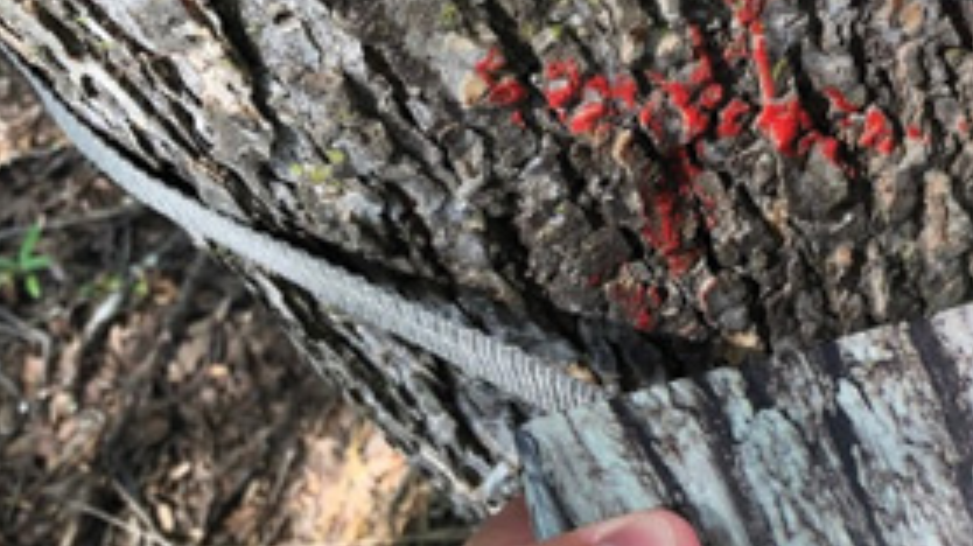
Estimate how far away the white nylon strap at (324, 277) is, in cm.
27.7
